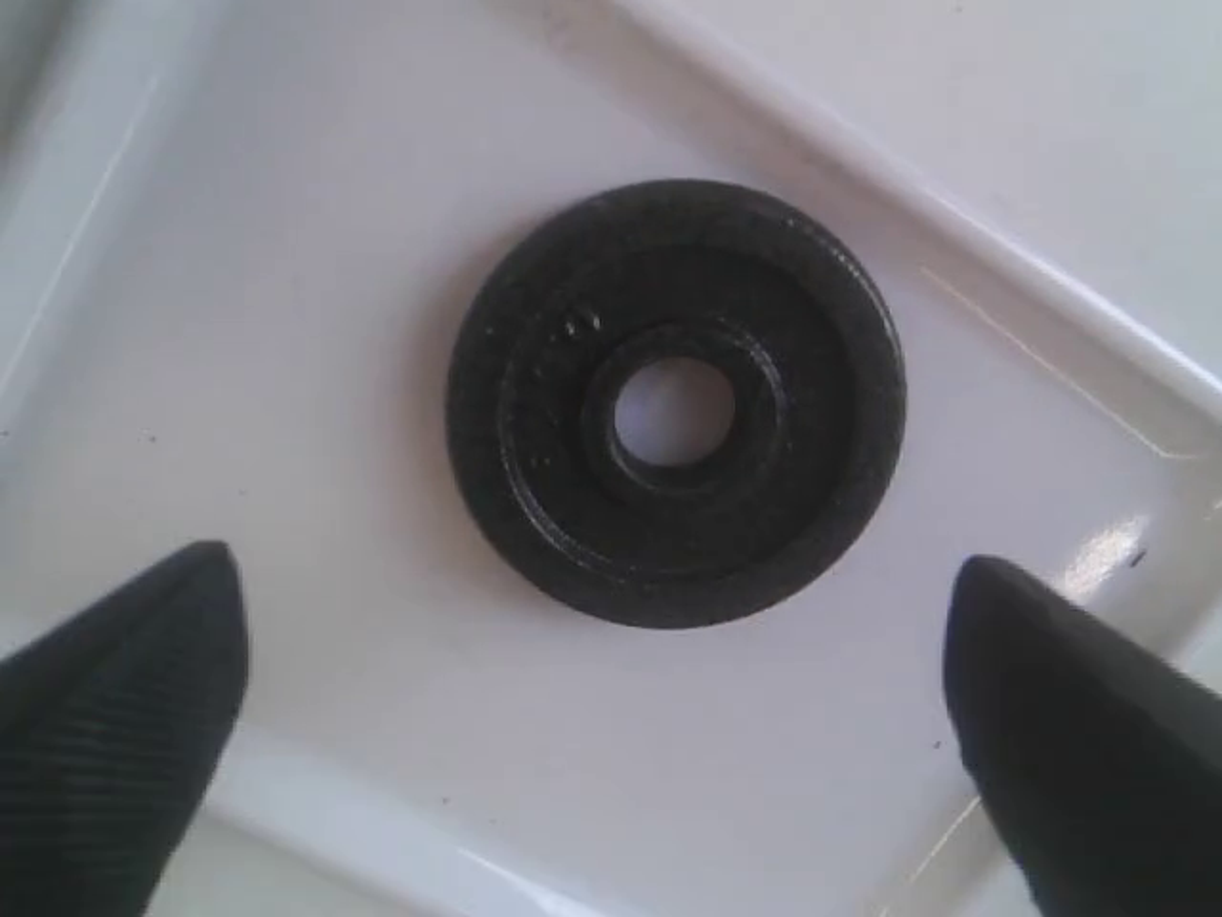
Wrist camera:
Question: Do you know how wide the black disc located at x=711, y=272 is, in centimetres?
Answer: approximately 9.5 cm

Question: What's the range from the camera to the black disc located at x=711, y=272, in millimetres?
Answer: approximately 190 mm

